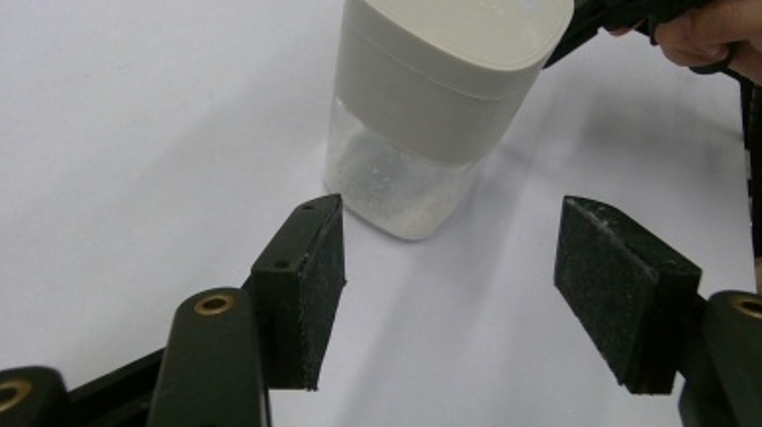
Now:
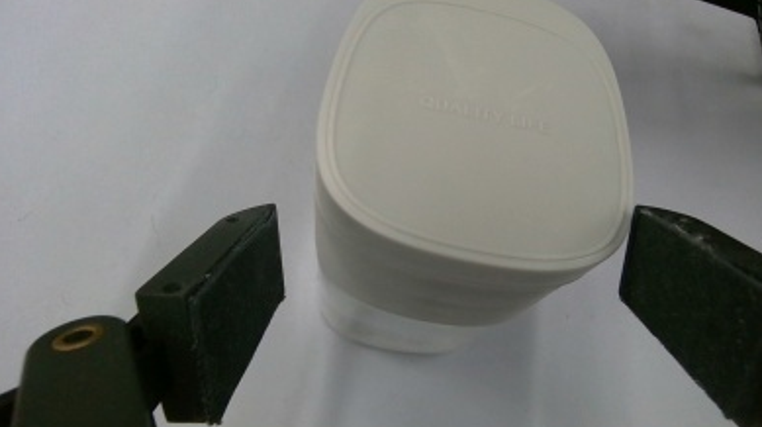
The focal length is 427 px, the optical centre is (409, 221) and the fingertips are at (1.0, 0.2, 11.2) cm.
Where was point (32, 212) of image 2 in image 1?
[128, 65]
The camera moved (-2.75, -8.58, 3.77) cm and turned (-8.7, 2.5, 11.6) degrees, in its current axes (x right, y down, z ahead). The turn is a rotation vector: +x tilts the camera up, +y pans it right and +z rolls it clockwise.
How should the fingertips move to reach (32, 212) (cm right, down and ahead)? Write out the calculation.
In image 1: (128, 65)
Lens distortion: small
Without the rotation = (128, 65) rotated by (8.7, -2.5, -11.6) degrees = (47, 50)
Parallax in y = 50 - 212 = -162 px
Pixels from centre = 50 - 221 = -171 px
Depth = (focal length × move down - pixels from centre × move ahead) / parallax = (427 × (-8.58) - (-171) × 3.77) / (-162) = (-3663.66 - (-644.67)) / (-162) = -3018.99 / (-162) = 18.6 cm
Right of the camera ≈ -16.6 cm
Down from the camera ≈ -0.4 cm
Offset = (right, down, depth) - fingertips = (-16.6, -0.4, 18.6) - (1.0, 0.2, 11.2) = (-17.6, -0.6, 7.4) cm
If I closed now, would that point be between the fingertips? no
